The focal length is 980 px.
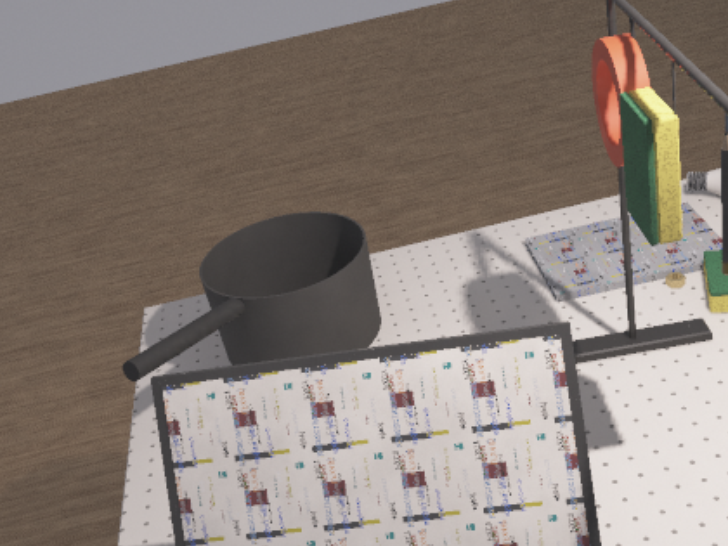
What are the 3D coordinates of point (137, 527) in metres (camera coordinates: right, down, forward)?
(-0.221, 0.249, 0.956)

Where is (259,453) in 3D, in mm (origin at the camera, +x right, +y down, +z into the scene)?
(-86, 148, 805)

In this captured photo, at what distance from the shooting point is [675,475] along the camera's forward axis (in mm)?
878

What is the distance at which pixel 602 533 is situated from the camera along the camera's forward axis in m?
0.84

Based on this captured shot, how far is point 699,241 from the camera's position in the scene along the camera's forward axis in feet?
3.90

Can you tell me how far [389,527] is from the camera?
793 millimetres

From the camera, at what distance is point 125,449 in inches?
93.88

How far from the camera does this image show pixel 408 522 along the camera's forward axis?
791mm

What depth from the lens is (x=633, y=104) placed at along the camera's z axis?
0.76 meters

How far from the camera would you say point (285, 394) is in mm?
800

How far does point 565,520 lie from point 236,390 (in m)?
0.28

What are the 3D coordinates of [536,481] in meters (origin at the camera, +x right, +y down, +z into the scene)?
(0.137, 0.165, 0.776)

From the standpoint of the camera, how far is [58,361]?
2.81 metres
